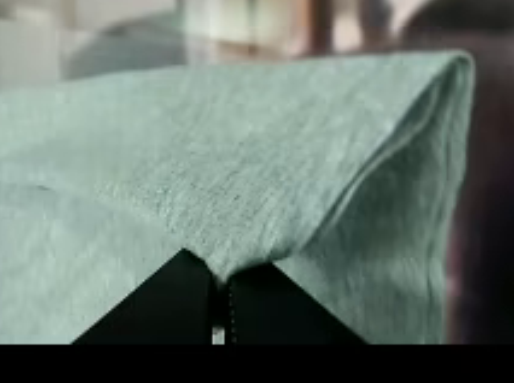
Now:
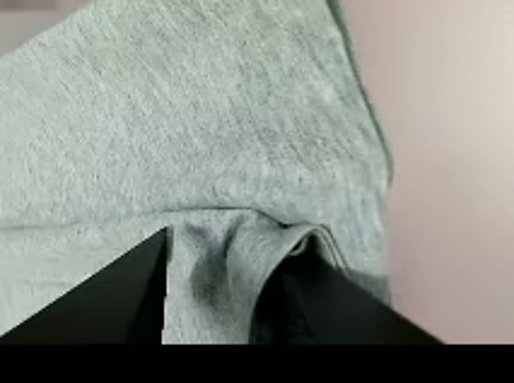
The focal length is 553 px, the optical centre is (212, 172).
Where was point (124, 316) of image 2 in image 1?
on the gripper
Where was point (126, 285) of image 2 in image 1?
on the gripper
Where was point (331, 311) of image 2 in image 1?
on the gripper
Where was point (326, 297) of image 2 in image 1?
on the gripper
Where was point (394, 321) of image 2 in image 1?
on the gripper
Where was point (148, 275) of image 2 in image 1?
on the gripper
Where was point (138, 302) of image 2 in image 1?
on the gripper
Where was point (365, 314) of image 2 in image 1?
on the gripper
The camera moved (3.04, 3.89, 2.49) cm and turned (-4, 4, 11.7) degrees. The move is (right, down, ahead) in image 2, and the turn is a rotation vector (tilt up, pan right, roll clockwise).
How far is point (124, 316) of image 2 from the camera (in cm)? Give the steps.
In image 1: it moves with the camera, so can't triangulate
Estimated depth ≈ 13.5 cm
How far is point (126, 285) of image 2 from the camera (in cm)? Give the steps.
In image 1: it moves with the camera, so can't triangulate
Estimated depth ≈ 15.0 cm
